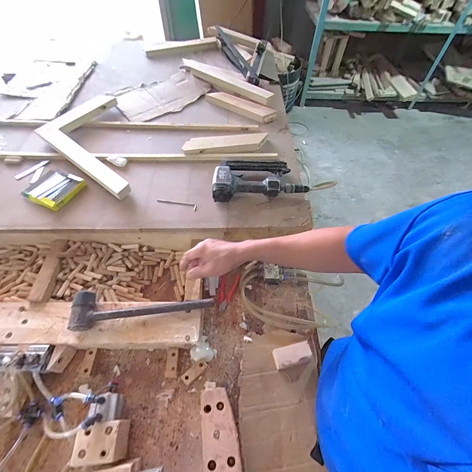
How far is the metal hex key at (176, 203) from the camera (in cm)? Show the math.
Opposite edges: (157, 199), (196, 208)
Physical size parallel to the image plane ≈ 12.0 cm
Apparent size = √((196 − 157)² + (208 − 199)²) = 40 px
Focal length ≈ 250 px
Depth = focal length × physical size / apparent size = 250 × 12.0 / 40 = 75.0 cm
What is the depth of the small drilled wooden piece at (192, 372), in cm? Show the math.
Opposite edges: (206, 362), (184, 384)
Physical size parallel to the image plane ≈ 7.2 cm
Apparent size = √((206 − 184)² + (384 − 362)²) = 31 px
Depth = focal length × physical size / apparent size = 250 × 7.2 / 31 = 58.1 cm
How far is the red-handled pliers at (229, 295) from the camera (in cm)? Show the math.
Opposite edges: (239, 273), (220, 311)
Physical size parallel to the image plane ≈ 12.1 cm
Apparent size = √((239 − 220)² + (311 − 273)²) = 42 px
Depth = focal length × physical size / apparent size = 250 × 12.1 / 42 = 72.0 cm
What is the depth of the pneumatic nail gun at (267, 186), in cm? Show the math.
Opposite edges: (212, 196), (308, 186)
Physical size parallel to the image plane ≈ 29.9 cm
Apparent size = √((308 − 212)² + (196 − 186)²) = 97 px
Depth = focal length × physical size / apparent size = 250 × 29.9 / 97 = 77.1 cm
